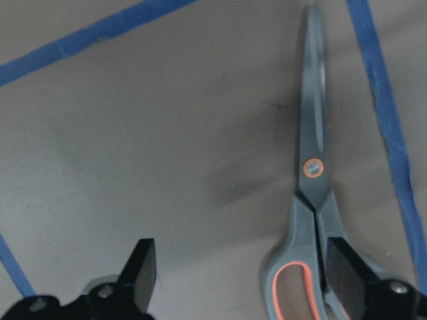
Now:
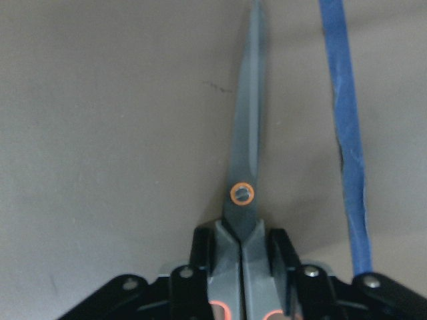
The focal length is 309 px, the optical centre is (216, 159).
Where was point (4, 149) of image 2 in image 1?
[113, 174]
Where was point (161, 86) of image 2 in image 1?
[229, 110]
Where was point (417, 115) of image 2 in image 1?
out of view
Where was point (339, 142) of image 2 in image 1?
[384, 136]
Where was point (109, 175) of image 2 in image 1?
[194, 185]
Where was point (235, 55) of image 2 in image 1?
[287, 77]
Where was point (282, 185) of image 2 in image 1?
[337, 177]
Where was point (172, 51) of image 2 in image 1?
[235, 81]
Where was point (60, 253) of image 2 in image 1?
[161, 251]
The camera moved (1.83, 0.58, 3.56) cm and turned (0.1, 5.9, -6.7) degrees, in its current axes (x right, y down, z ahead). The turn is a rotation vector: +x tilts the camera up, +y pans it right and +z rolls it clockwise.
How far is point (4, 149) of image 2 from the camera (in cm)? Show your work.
Match in image 1: (113, 174)
Lens distortion: small
Without the rotation = (113, 174) rotated by (-0.1, -5.9, 6.7) degrees = (75, 161)
Disparity in x = 75 - 4 = 71 px
Pixels from centre = 75 - 216 = -141 px
Depth = (focal length · move right - pixels from centre · move ahead) / disparity = (309 · 1.83 - (-141) · 3.56) / 71 = (565.47 - (-501.96)) / 71 = 1067.43 / 71 = 15.0 cm
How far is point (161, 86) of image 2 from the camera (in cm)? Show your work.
Match in image 1: (229, 110)
Lens distortion: small
Without the rotation = (229, 110) rotated by (-0.1, -5.9, 6.7) degrees = (203, 111)
Disparity in x = 203 - 161 = 42 px
Pixels from centre = 203 - 216 = -13 px
Depth = (focal length · move right - pixels from centre · move ahead) / disparity = (309 · 1.83 - (-13) · 3.56) / 42 = (565.47 - (-46.28)) / 42 = 611.75 / 42 = 14.6 cm
